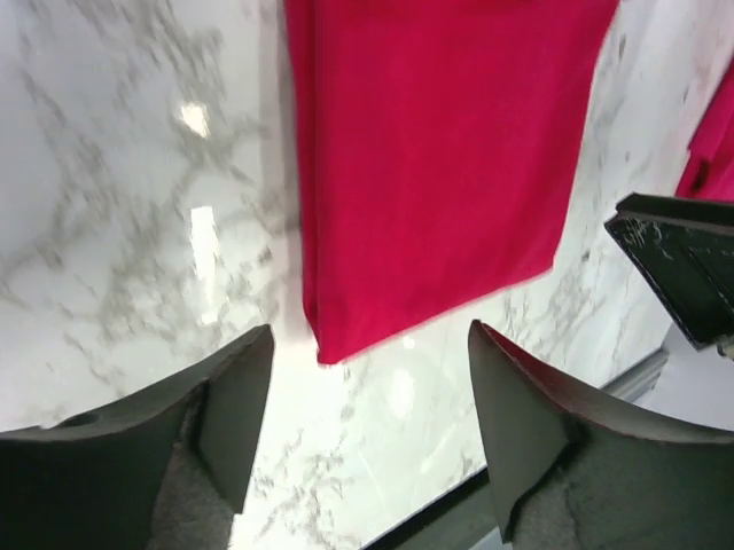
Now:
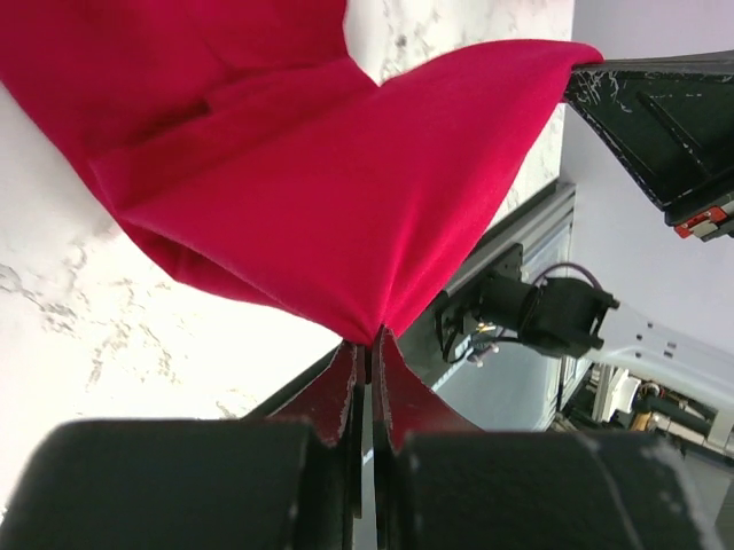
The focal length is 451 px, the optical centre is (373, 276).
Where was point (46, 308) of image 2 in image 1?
[257, 479]
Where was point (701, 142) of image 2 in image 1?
moved
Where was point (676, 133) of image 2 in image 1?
moved
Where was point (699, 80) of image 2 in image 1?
moved
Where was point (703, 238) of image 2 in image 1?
moved
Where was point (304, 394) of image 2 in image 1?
on the gripper
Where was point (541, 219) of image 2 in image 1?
[632, 385]
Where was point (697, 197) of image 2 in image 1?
moved
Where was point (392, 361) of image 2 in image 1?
on the gripper
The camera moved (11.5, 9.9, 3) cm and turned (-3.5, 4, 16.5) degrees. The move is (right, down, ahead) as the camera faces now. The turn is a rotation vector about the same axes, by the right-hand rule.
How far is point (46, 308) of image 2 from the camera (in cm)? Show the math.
In image 1: (257, 479)
Lens distortion: small
Corrected for the turn = (257, 479) rotated by (3.5, -4, -16.5) degrees = (285, 478)
Disparity in x = 285 - 46 = 239 px
Pixels from centre = 285 - 373 = -88 px
Depth = (focal length * move right - pixels from centre * move ahead) / disparity = (451 * 11.5 - (-88) * 3) / 239 = (5186.5 - (-264)) / 239 = 5450.5 / 239 = 22.8 cm
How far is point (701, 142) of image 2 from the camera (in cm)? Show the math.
In image 1: it moved, so can't triangulate
Depth by eye ≈ 20.0 cm
